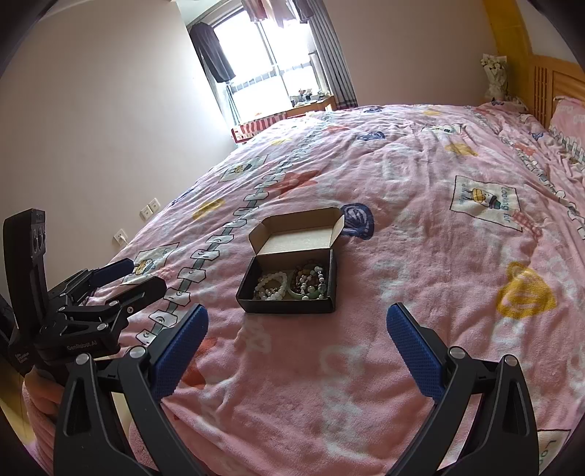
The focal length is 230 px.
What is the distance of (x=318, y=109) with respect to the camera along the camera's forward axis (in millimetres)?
1983

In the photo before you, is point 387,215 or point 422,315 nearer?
point 422,315

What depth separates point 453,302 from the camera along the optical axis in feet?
0.837

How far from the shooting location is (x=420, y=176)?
1.626 ft

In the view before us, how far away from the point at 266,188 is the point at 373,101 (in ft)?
5.610

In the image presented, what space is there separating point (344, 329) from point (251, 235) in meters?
0.246

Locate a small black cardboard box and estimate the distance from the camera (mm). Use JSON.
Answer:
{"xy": [285, 306], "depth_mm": 321}

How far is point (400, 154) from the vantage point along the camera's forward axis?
2.025 ft

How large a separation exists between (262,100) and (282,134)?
204.5 centimetres

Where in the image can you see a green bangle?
(313,293)

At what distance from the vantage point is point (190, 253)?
518 millimetres

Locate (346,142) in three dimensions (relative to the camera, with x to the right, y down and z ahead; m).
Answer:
(0.206, -0.393, 0.816)

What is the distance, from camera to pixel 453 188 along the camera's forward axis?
0.425 metres

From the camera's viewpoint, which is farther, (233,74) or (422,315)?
(233,74)

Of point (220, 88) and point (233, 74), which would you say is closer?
point (233, 74)

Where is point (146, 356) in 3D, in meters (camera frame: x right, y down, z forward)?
(-0.055, 0.042, 0.061)

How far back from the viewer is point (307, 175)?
0.666 meters

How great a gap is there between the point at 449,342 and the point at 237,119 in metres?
3.501

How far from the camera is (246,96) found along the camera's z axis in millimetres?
2716
